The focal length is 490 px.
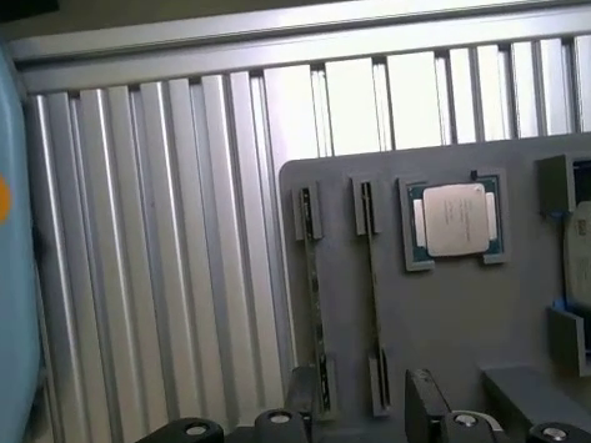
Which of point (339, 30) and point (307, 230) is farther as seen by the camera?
point (339, 30)

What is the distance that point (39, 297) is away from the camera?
1.092 feet

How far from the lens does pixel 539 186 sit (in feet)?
0.985

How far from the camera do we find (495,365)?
30.3cm

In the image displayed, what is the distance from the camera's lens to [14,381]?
293 mm

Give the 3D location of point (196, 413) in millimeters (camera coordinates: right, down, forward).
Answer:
(-66, 128, 324)

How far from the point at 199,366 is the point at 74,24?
1.152 m

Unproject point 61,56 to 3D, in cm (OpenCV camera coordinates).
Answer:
(-15.2, -10.7, 33.1)

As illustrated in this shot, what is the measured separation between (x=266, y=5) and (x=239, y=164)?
0.958 m

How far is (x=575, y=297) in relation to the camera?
0.283 m

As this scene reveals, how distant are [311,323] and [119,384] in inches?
5.35

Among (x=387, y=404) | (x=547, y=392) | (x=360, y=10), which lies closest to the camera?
(x=547, y=392)

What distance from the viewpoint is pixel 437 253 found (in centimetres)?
29.2

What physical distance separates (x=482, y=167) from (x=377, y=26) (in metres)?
0.113

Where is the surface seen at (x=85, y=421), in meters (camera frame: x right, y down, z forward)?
(-0.141, 0.135, 0.330)

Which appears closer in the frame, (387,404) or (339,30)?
(387,404)

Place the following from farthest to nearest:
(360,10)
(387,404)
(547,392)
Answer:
(360,10) → (387,404) → (547,392)

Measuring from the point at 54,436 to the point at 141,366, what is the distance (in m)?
0.079

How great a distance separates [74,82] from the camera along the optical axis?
0.330 m

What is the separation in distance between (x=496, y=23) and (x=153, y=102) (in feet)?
0.741

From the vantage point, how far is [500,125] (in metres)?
0.310

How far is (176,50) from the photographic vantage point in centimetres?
33.1

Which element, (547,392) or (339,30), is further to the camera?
(339,30)
